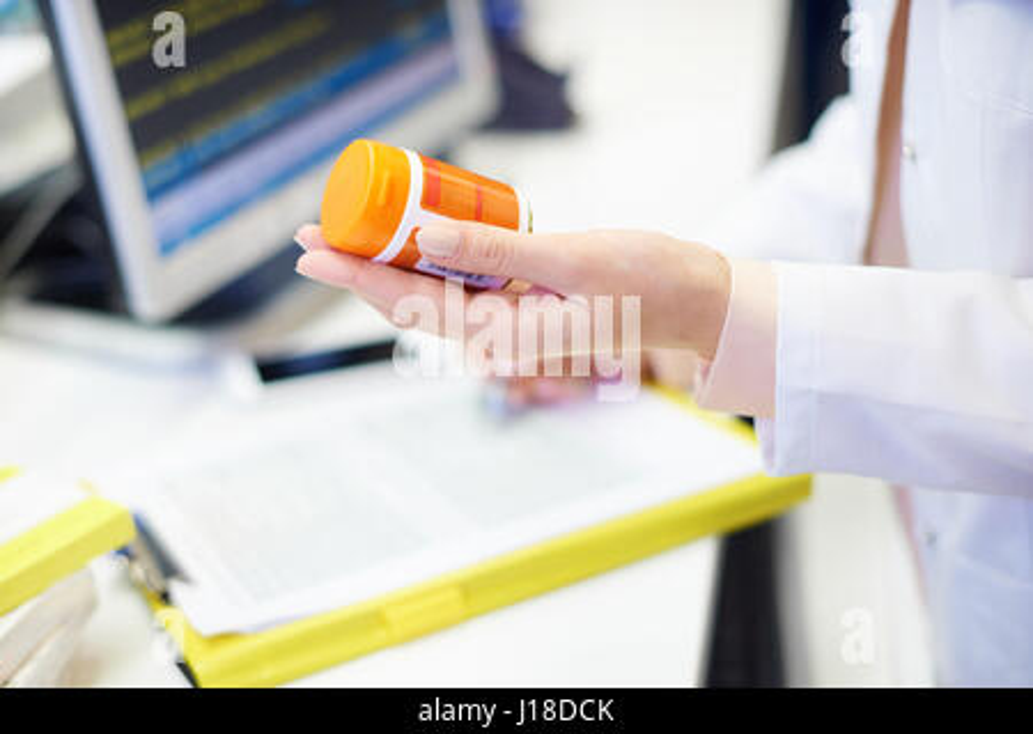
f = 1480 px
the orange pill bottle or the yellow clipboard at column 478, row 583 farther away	yellow clipboard
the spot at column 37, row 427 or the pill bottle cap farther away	spot at column 37, row 427
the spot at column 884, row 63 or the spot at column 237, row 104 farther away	spot at column 237, row 104
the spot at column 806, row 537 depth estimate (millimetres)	806
